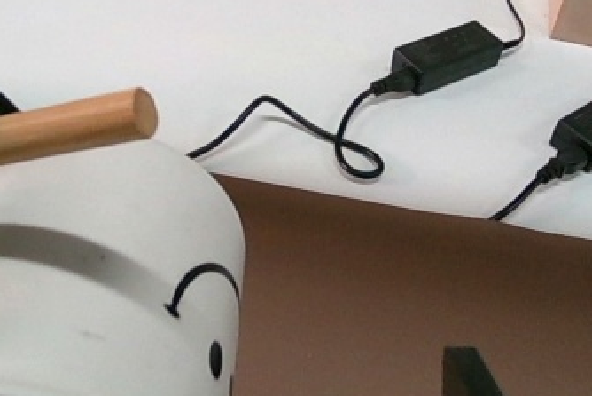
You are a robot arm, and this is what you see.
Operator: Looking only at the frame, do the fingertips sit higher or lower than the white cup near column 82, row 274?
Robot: lower
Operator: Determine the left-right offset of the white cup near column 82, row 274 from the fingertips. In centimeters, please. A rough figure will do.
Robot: 3 centimeters left
